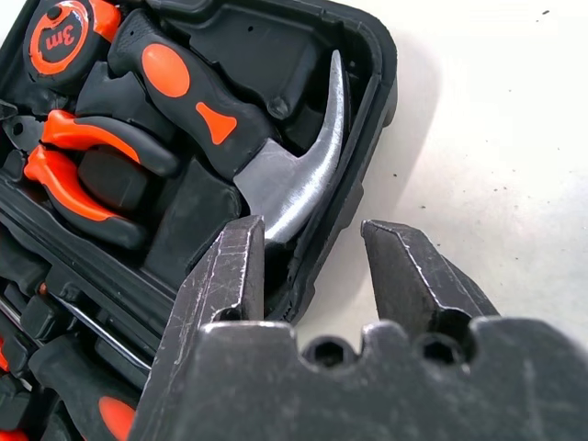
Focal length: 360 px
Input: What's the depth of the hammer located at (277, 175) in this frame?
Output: Approximately 132 mm
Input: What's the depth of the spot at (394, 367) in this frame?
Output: Approximately 54 mm
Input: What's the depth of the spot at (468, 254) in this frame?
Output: Approximately 135 mm
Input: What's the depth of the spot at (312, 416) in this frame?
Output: Approximately 48 mm
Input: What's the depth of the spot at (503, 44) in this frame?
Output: Approximately 141 mm
